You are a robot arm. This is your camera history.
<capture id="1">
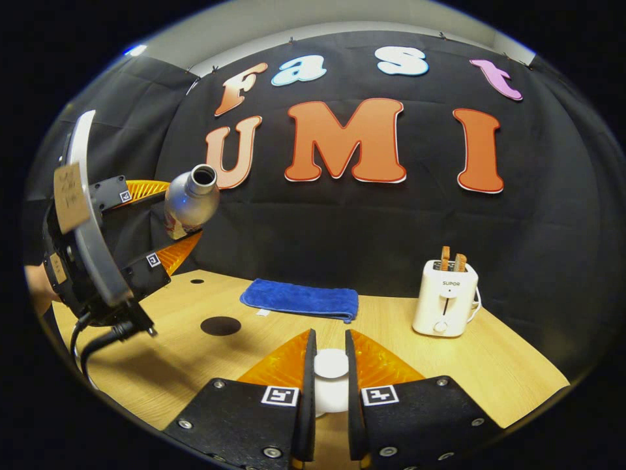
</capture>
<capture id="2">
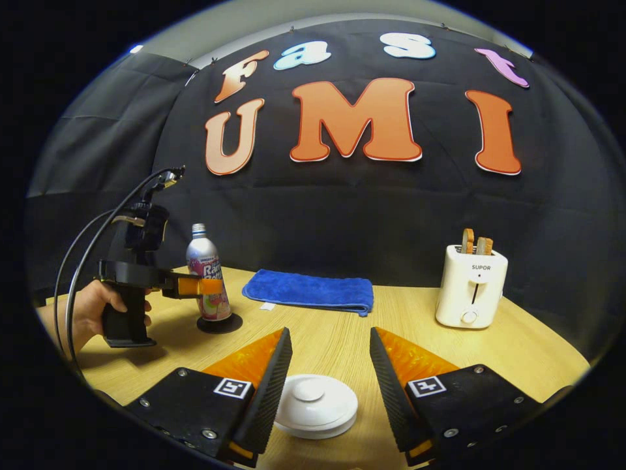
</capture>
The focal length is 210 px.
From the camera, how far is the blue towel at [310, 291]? Roughly 51.6 cm.
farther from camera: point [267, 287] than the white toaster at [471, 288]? yes
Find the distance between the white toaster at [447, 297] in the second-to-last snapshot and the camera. The white toaster at [447, 297] in the second-to-last snapshot sits about 32.5 cm away.
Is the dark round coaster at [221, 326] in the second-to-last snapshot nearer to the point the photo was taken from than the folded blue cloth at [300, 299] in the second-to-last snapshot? yes
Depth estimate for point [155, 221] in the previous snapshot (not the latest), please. 61.4 cm, roughly.
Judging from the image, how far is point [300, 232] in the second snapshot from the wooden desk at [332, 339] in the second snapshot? I'd say 38.1 cm.
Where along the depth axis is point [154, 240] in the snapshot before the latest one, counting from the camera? Depth: 62.1 cm.
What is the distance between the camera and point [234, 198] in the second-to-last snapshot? It's roughly 73.1 cm from the lens.
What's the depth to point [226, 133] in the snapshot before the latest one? I'd estimate 70.8 cm.
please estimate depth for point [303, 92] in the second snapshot Depth: 51.6 cm.
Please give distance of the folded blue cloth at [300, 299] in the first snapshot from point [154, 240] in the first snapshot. Straight line: 60.2 cm.
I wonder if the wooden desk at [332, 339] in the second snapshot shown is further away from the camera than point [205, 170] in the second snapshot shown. no
